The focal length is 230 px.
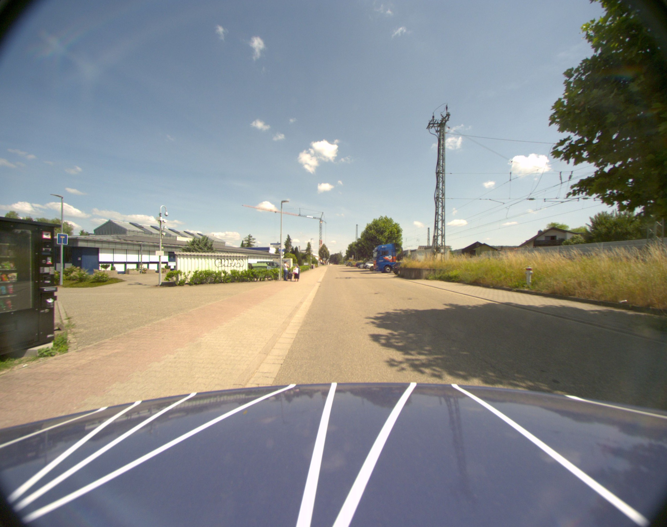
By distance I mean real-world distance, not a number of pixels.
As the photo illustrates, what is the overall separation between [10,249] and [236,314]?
4.61m

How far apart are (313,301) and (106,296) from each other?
11.0m

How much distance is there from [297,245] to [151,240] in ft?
103

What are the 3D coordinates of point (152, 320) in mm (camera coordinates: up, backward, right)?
(-1451, -6265, -4870)

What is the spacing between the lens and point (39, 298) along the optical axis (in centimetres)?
357

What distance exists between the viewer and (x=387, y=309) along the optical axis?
843 centimetres

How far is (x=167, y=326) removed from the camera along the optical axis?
5.74 meters

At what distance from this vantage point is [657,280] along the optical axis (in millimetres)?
7369

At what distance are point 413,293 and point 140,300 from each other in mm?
12703

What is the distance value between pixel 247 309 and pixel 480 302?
8.79m

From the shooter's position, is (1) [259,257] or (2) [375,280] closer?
(2) [375,280]

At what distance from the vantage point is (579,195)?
6.11 m

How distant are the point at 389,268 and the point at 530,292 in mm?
20089

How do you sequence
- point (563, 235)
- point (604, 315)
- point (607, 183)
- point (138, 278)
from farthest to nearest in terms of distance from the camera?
point (563, 235)
point (138, 278)
point (604, 315)
point (607, 183)

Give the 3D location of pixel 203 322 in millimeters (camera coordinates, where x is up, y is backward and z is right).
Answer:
(-1488, -6220, -3475)

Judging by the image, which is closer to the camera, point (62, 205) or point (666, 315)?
point (666, 315)

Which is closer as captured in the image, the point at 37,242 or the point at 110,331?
the point at 37,242

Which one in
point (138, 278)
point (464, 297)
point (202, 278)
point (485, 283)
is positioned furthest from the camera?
point (138, 278)

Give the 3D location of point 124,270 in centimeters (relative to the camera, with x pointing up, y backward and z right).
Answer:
(-39, -2371, -2129)

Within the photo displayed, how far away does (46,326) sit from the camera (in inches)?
145

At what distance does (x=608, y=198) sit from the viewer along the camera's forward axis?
5.78 meters

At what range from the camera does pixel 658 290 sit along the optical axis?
21.3 ft

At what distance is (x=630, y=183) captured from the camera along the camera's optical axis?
4.83 meters
